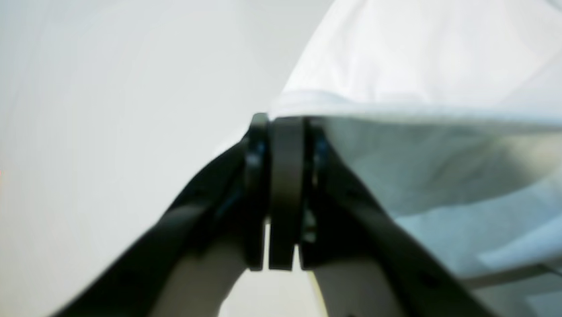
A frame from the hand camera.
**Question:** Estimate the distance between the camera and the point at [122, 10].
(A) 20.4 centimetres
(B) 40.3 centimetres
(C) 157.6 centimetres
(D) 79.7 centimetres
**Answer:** B

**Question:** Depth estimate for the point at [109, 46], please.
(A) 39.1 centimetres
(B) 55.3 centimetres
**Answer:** A

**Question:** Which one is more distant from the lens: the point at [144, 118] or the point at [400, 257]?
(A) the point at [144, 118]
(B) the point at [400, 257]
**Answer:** A

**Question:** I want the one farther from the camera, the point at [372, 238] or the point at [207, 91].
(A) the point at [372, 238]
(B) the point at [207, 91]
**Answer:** B

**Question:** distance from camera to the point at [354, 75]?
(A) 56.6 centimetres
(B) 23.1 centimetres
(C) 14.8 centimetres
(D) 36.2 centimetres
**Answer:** B

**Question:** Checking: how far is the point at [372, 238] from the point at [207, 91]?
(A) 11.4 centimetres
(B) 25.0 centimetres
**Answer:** B

